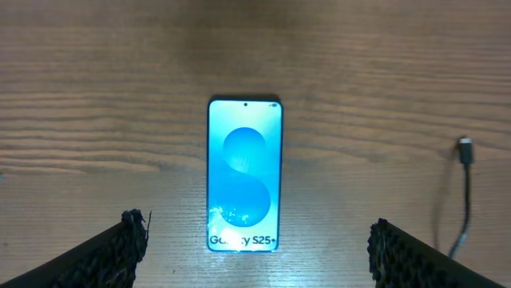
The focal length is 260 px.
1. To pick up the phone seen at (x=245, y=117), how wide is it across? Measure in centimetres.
7.3 centimetres
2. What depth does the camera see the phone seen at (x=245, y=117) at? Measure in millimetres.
256 millimetres
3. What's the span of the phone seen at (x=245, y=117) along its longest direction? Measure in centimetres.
16.0 centimetres
